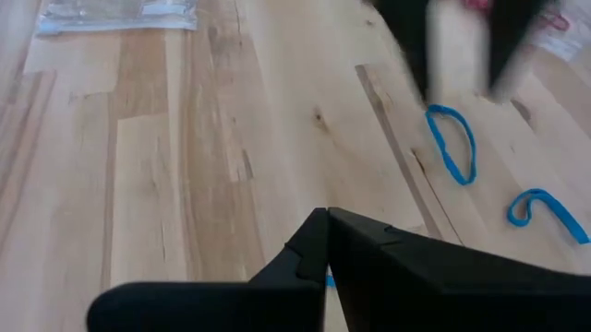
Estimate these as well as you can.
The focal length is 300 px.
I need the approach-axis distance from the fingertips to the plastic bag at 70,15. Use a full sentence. Only counting the approach direction, the plastic bag at 70,15 is forward of the fingertip plane by 260 mm.
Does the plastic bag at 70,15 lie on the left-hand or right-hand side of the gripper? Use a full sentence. To line up with the plastic bag at 70,15, the gripper must shift left.
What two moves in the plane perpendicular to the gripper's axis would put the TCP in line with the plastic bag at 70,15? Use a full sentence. The sideways and vertical offset from the gripper's axis to the plastic bag at 70,15 is 255 mm left and 98 mm up.
